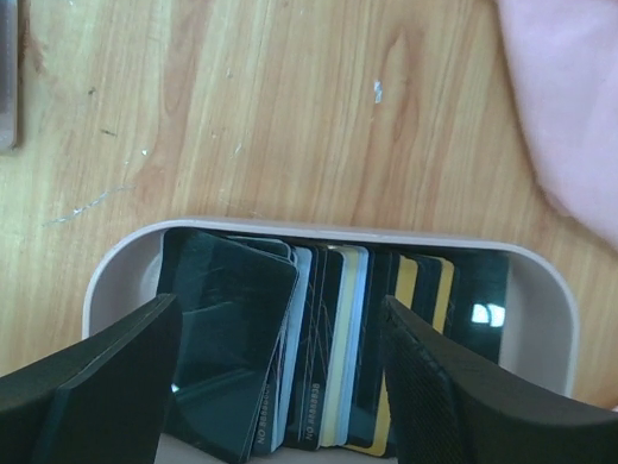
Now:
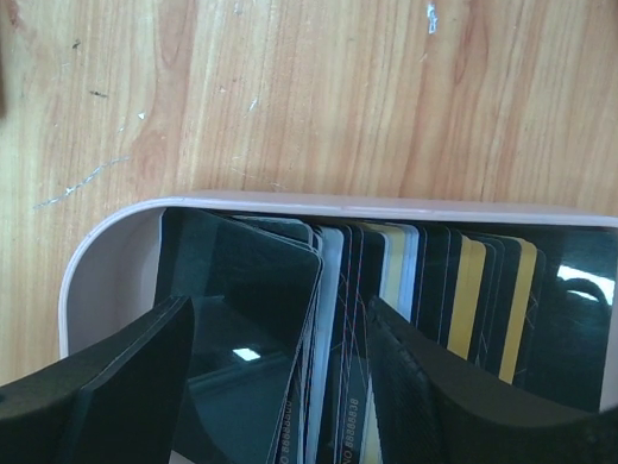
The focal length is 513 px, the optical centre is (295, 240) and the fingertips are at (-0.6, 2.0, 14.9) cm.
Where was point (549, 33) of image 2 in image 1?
[461, 109]
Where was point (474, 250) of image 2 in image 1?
[409, 266]
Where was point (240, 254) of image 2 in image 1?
[232, 265]
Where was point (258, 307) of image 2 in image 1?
[244, 309]
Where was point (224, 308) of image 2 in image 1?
[216, 311]
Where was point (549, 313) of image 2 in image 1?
[462, 314]
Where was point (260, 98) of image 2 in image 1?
[244, 143]
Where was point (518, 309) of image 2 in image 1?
[440, 311]
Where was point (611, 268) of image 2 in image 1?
[504, 281]
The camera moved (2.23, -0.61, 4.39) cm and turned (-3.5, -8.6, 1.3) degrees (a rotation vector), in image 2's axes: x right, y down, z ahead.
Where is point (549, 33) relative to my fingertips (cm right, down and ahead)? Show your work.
In image 1: (461, 109)
Lens distortion: small
With the camera's turn undone = (461, 109) rotated by (3.5, 8.6, -1.3) degrees = (552, 60)
Parallax in y = 60 − 33 = 27 px
Pixels from centre = 60 − 240 = -180 px
Depth = (focal length × move down − pixels from centre × move ahead) / parallax = (513 × (-0.61) − (-180) × 4.39) / 27 = (-312.93 − (-790.2)) / 27 = 477.27 / 27 = 17.7 cm
Right of the camera = (x − centre x) × depth / focal length = (549 − 295) × 17.7 / 513 = 8.8 cm
Down from the camera = (y − centre y) × depth / focal length = (33 − 240) × 17.7 / 513 = -7.1 cm
Offset = (right, down, depth) − fingertips = (8.8, -7.1, 17.7) − (-0.6, 2.0, 14.9) = (9.4, -9.1, 2.8) cm
Would closing now pinch that exact spot? no
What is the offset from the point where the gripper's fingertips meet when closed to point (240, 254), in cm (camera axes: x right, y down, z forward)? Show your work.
In image 1: (232, 265)
Lens distortion: small
With the camera's turn undone = (232, 265) rotated by (3.5, 8.6, -1.3) degrees = (310, 234)
Parallax in x = 310 − 240 = 70 px
Pixels from centre = 310 − 295 = 15 px
Depth = (focal length × move right − pixels from centre × move ahead) / parallax = (513 × 2.23 − 15 × 4.39) / 70 = (1143.99 − 65.85) / 70 = 1078.14 / 70 = 15.4 cm
Right of the camera = (x − centre x) × depth / focal length = (240 − 295) × 15.4 / 513 = -1.7 cm
Down from the camera = (y − centre y) × depth / focal length = (254 − 240) × 15.4 / 513 = 0.4 cm
Offset = (right, down, depth) − fingertips = (-1.7, 0.4, 15.4) − (-0.6, 2.0, 14.9) = (-1.1, -1.6, 0.5) cm
Would closing now pinch that exact spot? maybe
